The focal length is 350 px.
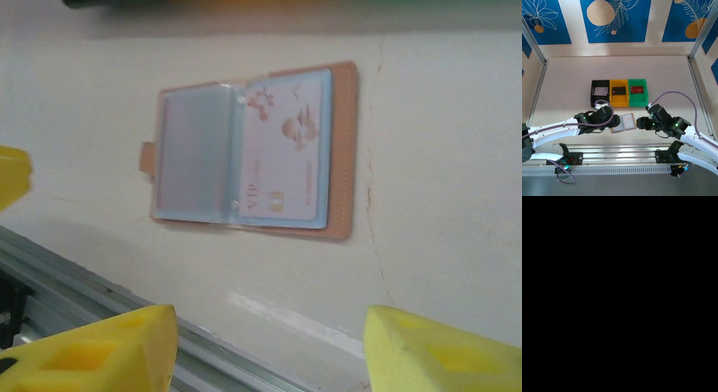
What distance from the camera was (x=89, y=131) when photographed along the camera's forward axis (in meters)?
0.331

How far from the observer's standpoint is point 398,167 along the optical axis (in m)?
0.194

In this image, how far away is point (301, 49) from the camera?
0.229 meters

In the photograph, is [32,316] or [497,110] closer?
[497,110]

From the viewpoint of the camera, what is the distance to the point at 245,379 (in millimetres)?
233

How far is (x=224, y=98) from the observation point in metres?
0.250

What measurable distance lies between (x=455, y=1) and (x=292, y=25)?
0.316ft

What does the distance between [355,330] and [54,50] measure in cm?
39.2

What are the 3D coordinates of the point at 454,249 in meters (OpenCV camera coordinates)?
(0.100, 0.027, 0.179)

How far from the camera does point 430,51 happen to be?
0.624 ft

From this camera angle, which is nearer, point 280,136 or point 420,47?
point 420,47

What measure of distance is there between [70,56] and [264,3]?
222 mm

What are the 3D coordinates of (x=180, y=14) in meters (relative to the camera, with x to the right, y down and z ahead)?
(-0.064, -0.147, 0.284)

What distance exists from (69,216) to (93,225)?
1.42 inches

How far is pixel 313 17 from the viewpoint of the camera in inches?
8.91

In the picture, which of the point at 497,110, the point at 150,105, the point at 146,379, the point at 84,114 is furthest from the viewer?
the point at 84,114

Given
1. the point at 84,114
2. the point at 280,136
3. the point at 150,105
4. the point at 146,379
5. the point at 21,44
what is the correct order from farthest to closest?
the point at 21,44
the point at 84,114
the point at 150,105
the point at 280,136
the point at 146,379

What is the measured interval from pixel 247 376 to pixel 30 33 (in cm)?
42.3

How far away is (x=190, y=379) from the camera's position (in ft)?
0.835

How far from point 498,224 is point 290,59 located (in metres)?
0.155

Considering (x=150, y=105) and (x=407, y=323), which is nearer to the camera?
(x=407, y=323)

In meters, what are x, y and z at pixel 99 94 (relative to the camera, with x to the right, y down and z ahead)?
(-0.149, -0.094, 0.327)

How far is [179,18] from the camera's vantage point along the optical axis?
28.4cm
